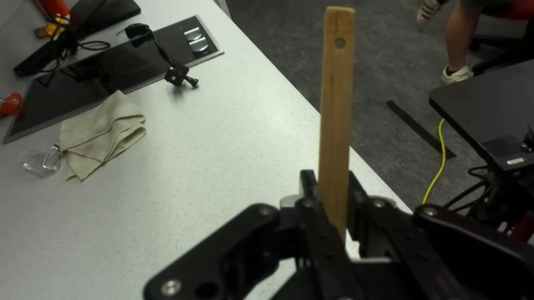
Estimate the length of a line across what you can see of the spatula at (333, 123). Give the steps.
True span ≈ 1.4 cm
Opposite edges: (320, 123), (350, 124)
Span in the image = √((350 - 320)² + (124 - 123)²) = 30 px
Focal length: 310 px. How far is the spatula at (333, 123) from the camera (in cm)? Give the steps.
Depth = focal length × true span / span in the image = 310 × 1.4 / 30 = 14.5 cm
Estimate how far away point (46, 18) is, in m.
1.220
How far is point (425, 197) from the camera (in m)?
1.301
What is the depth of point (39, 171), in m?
0.527
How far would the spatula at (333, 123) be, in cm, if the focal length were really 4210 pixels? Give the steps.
Depth = focal length × true span / span in the image = 4210 × 1.4 / 30 = 196.5 cm
